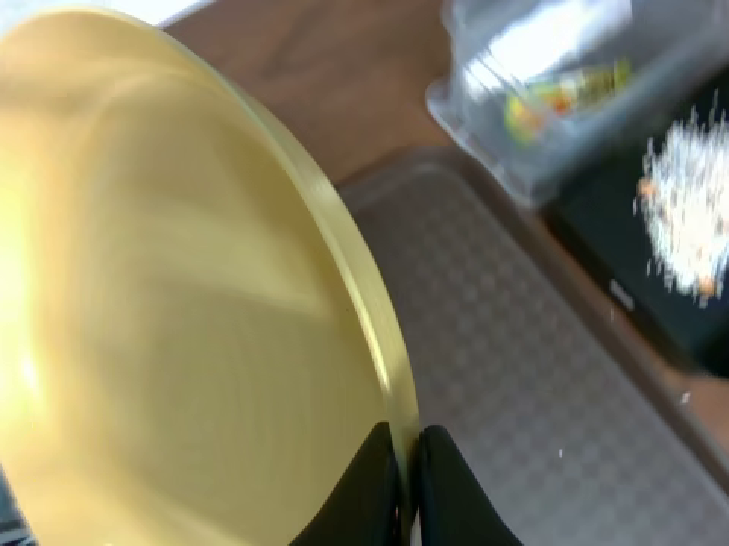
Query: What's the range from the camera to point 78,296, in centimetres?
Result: roughly 19 cm
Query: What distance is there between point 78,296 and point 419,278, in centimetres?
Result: roughly 24 cm
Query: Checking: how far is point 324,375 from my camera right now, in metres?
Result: roughly 0.14 m
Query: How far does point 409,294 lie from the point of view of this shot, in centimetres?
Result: roughly 37 cm
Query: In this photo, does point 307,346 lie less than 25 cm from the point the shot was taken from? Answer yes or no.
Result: yes
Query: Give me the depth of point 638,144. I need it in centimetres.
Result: roughly 41 cm
